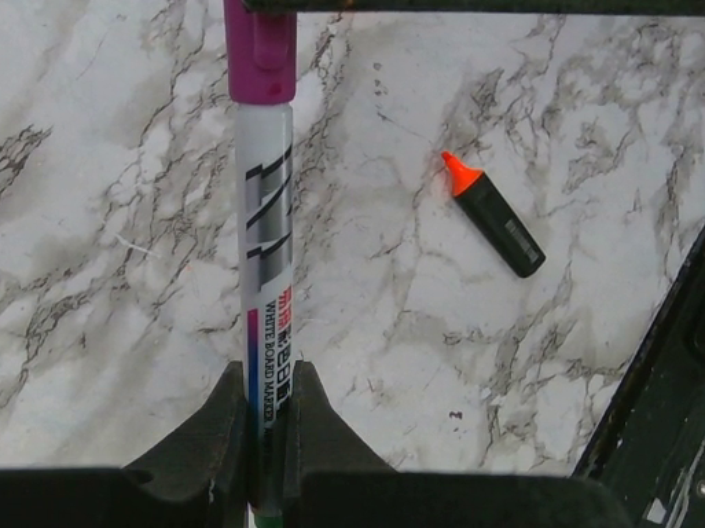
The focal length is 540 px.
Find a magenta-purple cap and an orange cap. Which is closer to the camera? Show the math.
Magenta-purple cap: pixel (260, 39), depth ≈ 8.0 cm
Orange cap: pixel (465, 176), depth ≈ 34.6 cm
Compare the depths: 8.0 < 34.6
Closer to the camera: magenta-purple cap
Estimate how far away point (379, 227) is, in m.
0.336
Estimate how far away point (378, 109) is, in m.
0.349
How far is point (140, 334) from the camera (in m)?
0.283
